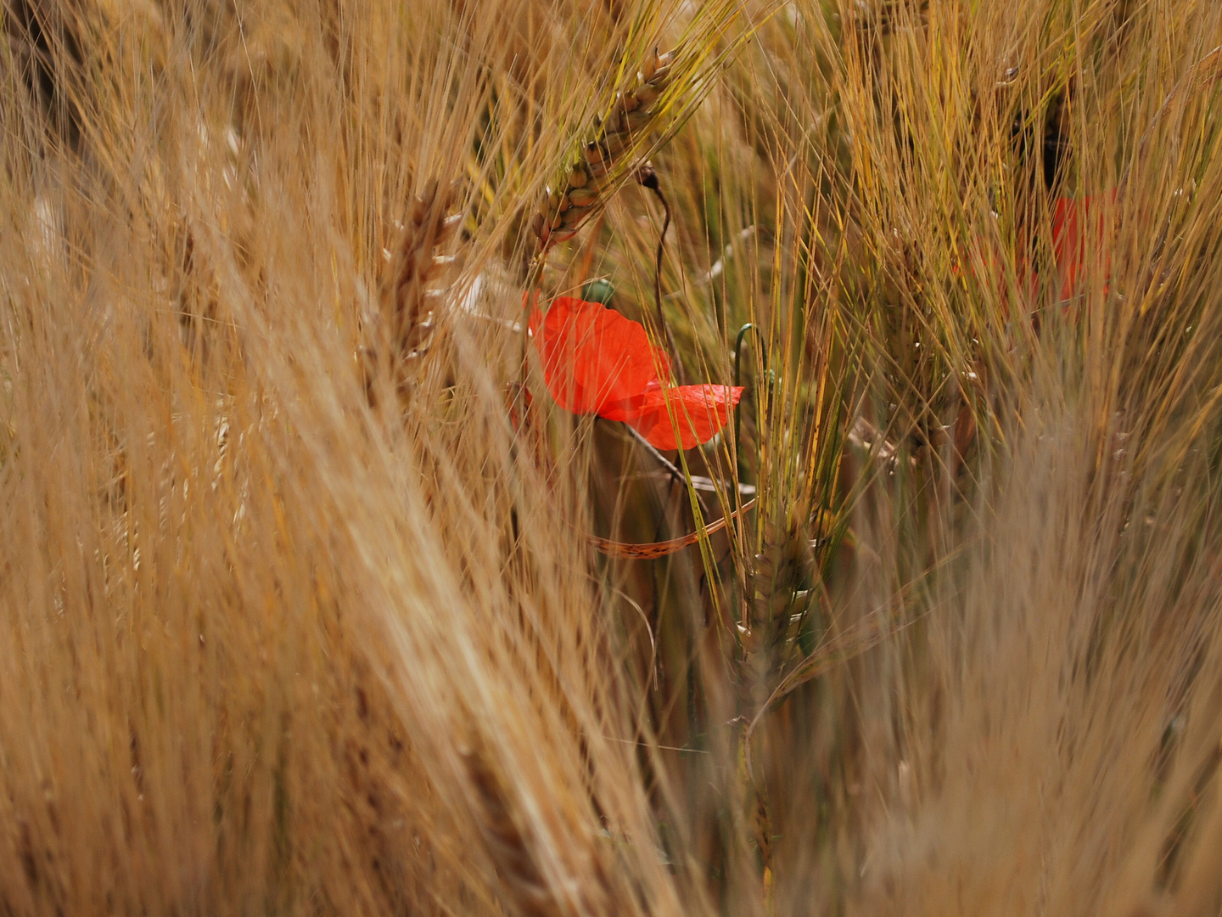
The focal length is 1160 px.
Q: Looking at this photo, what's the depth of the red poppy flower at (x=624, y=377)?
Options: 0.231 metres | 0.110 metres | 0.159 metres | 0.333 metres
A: 0.333 metres
